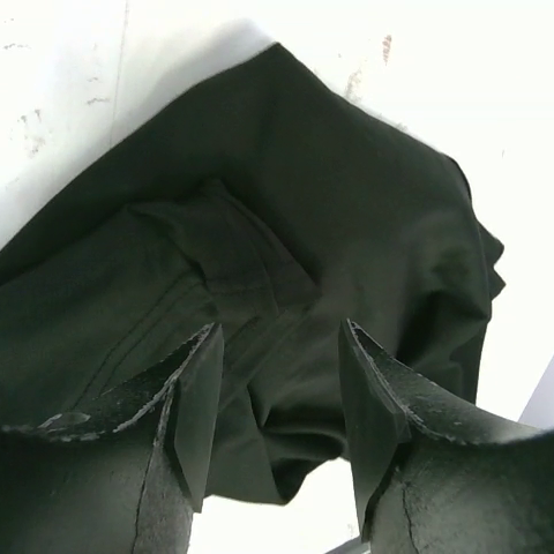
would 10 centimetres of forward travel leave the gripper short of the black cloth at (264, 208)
No.
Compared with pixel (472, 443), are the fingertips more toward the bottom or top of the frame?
Top.
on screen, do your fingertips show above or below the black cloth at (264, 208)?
Below.
